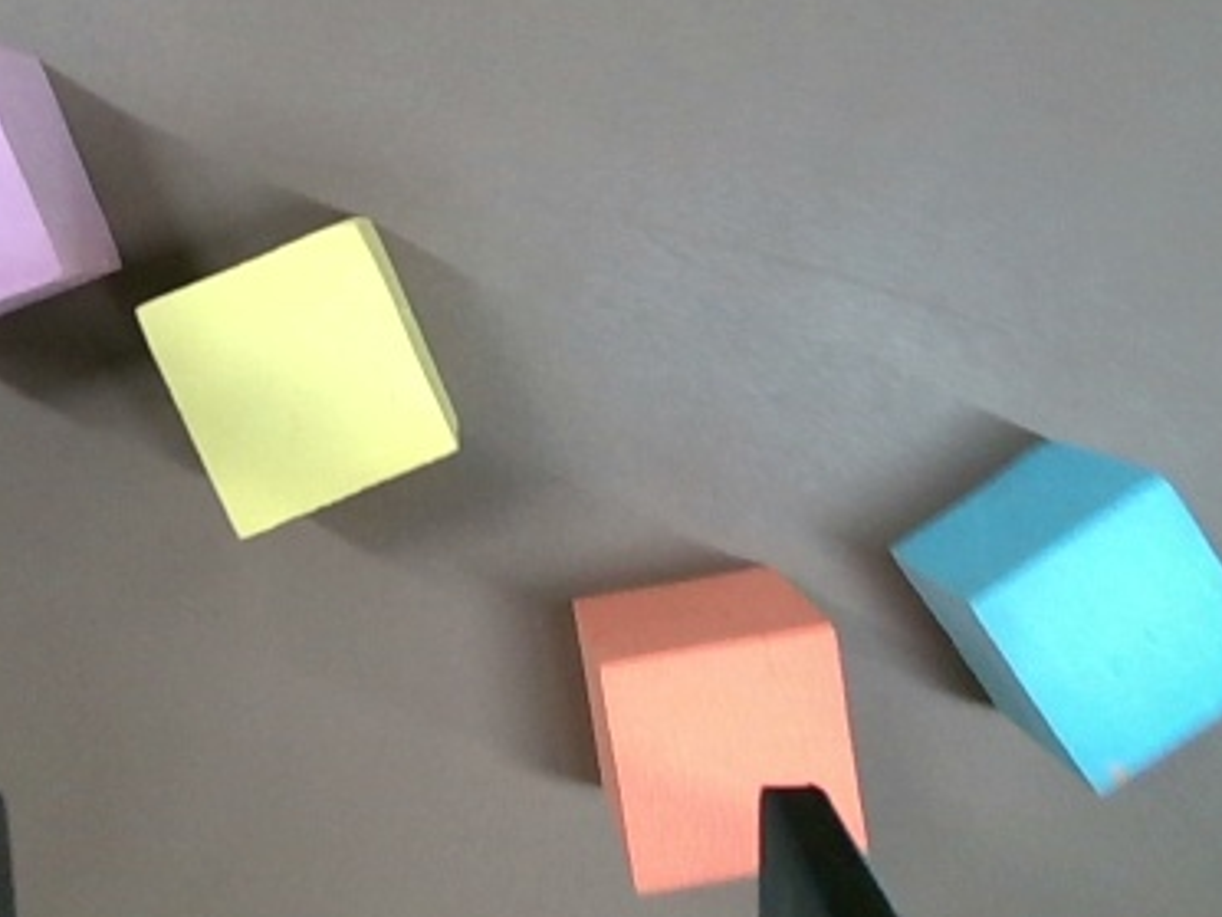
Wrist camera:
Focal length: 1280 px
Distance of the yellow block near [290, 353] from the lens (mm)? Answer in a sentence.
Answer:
The camera sees the yellow block near [290, 353] at a depth of 308 mm.
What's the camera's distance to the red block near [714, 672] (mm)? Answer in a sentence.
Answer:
Relative to the camera, the red block near [714, 672] sits at a depth of 314 mm.
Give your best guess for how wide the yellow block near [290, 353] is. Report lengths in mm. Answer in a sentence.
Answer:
The yellow block near [290, 353] is roughly 60 mm across.
